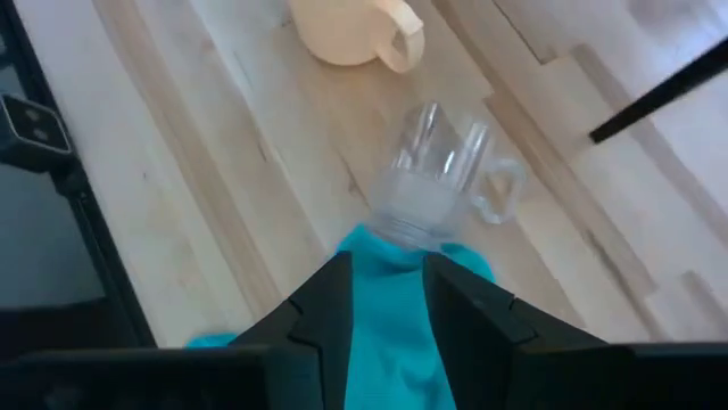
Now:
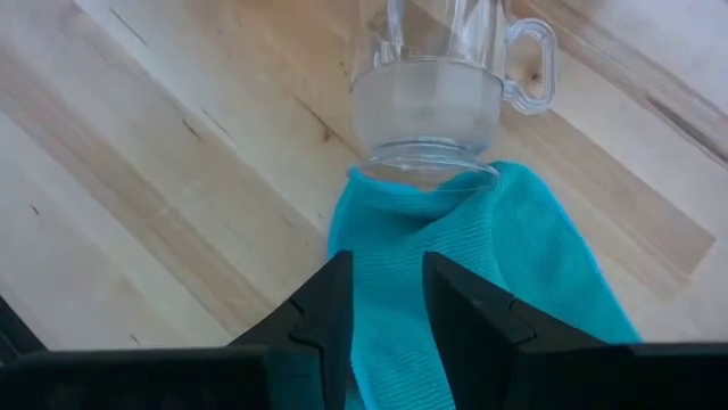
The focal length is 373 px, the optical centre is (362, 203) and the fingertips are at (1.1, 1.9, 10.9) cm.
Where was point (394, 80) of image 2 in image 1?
[399, 179]
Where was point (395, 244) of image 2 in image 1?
[373, 280]
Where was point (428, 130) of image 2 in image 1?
[413, 217]
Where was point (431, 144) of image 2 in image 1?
[412, 226]
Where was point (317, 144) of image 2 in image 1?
[345, 193]
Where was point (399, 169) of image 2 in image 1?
[388, 235]
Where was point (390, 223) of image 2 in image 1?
[375, 265]
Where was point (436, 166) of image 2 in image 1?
[410, 241]
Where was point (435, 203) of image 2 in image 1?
[408, 261]
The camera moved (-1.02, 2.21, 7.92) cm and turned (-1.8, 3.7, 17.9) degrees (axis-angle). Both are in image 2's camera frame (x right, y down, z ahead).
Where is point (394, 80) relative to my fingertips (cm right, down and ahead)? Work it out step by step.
In image 1: (399, 179)
Lens distortion: small
Corrected for the turn = (399, 179) rotated by (1.8, -3.7, -17.9) degrees = (364, 161)
Shift in y = 161 - 80 = 81 px
Pixels from centre = 161 - 203 = -42 px
Depth = (focal length × move down - pixels from centre × move ahead) / shift = (373 × 2.21 - (-42) × 7.92) / 81 = (824.33 - (-332.64)) / 81 = 1156.97 / 81 = 14.3 cm
Right of the camera = (x - centre x) × depth / focal length = (394 - 362) × 14.3 / 373 = 1.2 cm
Down from the camera = (y - centre y) × depth / focal length = (80 - 203) × 14.3 / 373 = -4.7 cm
From the fingertips = (right, down, depth) - fingertips = (1.2, -4.7, 14.3) - (1.1, 1.9, 10.9) = (0.1, -6.6, 3.4) cm
Is that point where the fingertips would close? no
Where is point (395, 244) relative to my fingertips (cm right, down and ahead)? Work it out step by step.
In image 1: (373, 280)
Lens distortion: small
Corrected for the turn = (373, 280) rotated by (1.8, -3.7, -17.9) degrees = (370, 265)
Shift in x = 370 - 395 = -25 px
Pixels from centre = 370 - 362 = 8 px
Depth = (focal length × move right - pixels from centre × move ahead) / shift = (373 × (-1.02) - 8 × 7.92) / (-25) = (-380.46 - 63.36) / (-25) = -443.82 / (-25) = 17.8 cm
Right of the camera = (x - centre x) × depth / focal length = (395 - 362) × 17.8 / 373 = 1.6 cm
Down from the camera = (y - centre y) × depth / focal length = (244 - 203) × 17.8 / 373 = 2.0 cm
From the fingertips = (right, down, depth) - fingertips = (1.6, 2.0, 17.8) - (1.1, 1.9, 10.9) = (0.5, 0.1, 6.9) cm
Is that point where the fingertips would close? no
